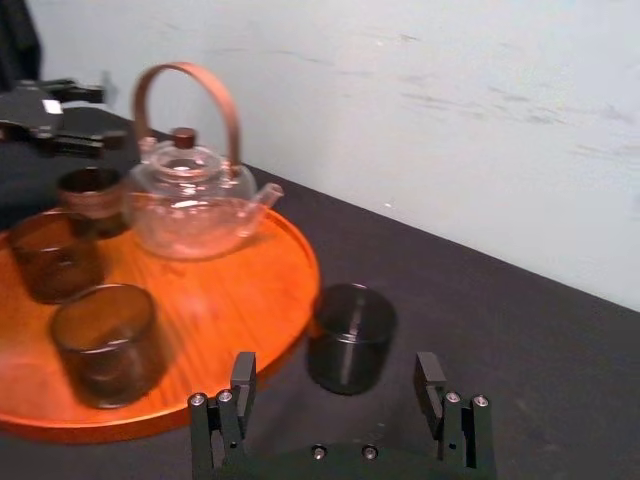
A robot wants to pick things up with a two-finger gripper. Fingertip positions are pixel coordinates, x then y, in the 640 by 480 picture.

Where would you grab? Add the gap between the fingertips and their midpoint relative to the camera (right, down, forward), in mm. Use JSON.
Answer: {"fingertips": [[295, 327], [405, 350]], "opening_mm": 87, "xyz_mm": [21, 72, 308]}

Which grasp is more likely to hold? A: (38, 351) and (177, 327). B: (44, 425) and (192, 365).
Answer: A

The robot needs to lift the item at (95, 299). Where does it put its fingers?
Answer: [[38, 368], [174, 324]]

